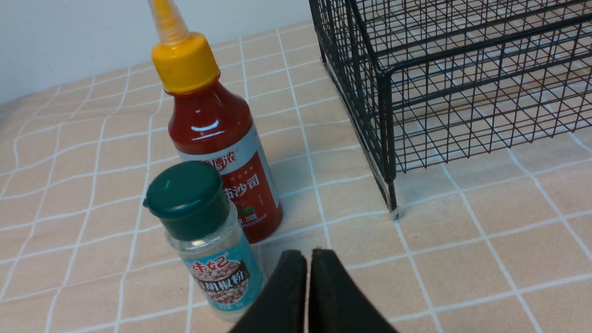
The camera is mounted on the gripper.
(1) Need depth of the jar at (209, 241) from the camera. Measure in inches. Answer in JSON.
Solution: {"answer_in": 8.2}
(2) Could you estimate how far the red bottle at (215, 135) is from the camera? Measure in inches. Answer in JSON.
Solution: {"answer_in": 9.4}
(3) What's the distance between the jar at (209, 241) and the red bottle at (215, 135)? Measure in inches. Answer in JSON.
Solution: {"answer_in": 2.4}
